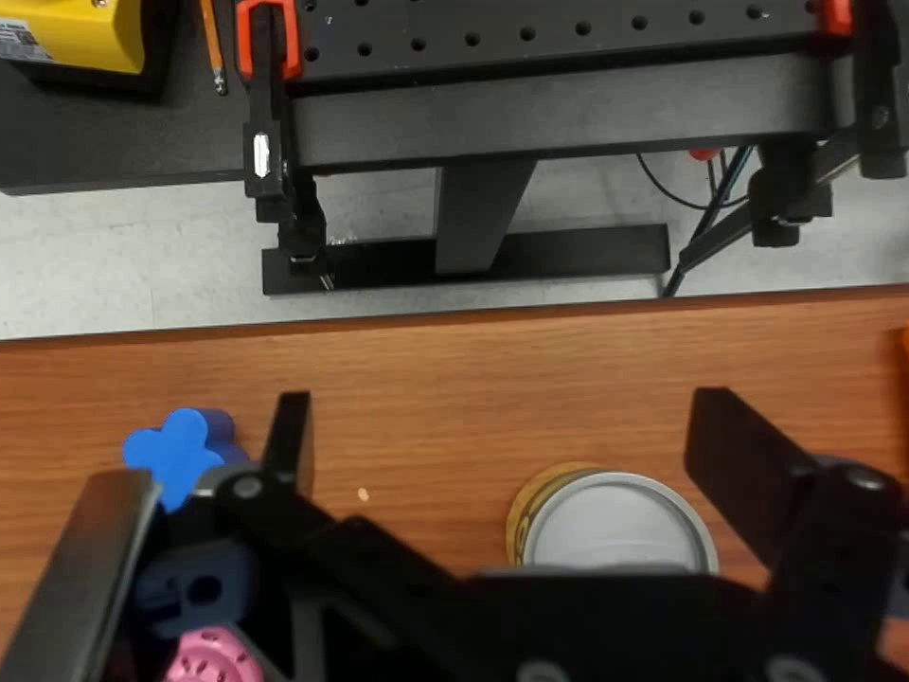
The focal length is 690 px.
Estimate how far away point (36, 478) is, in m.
0.324
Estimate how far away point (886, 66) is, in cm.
28.4
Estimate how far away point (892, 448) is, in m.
0.303
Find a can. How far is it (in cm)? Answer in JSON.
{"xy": [611, 521], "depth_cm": 26.8}
